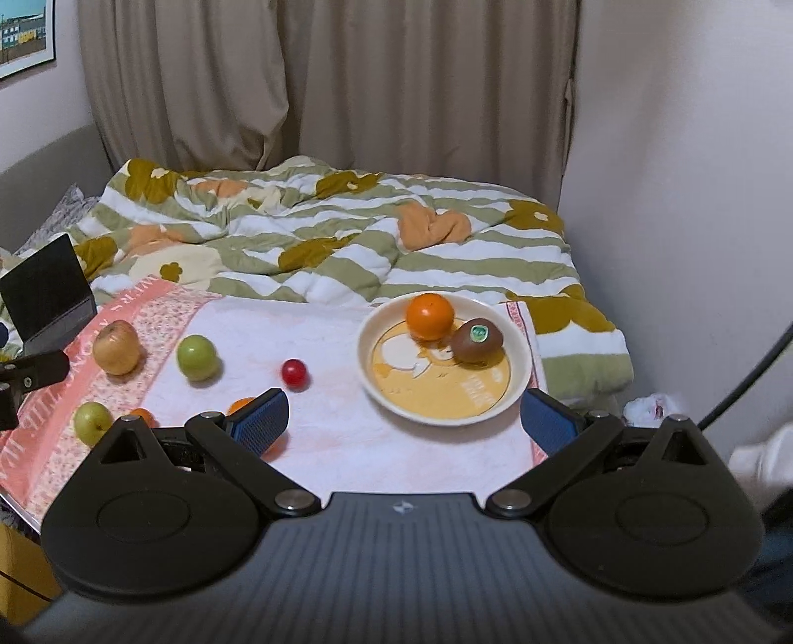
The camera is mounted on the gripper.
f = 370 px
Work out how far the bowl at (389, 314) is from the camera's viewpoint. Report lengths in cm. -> 46.4 centimeters
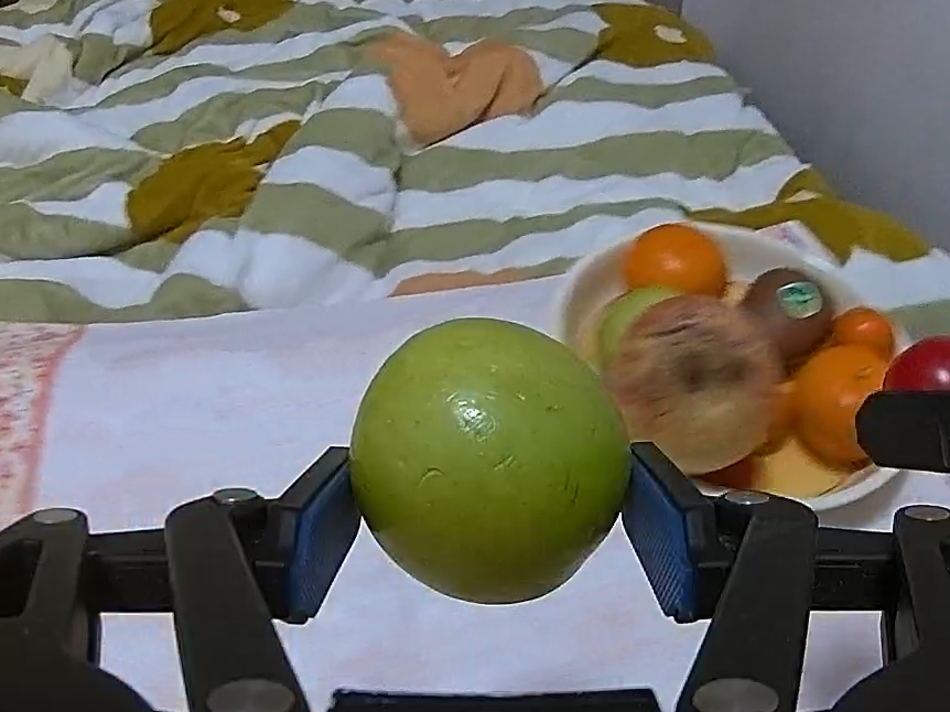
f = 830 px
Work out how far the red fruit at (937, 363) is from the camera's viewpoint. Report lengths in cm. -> 18.0 centimeters
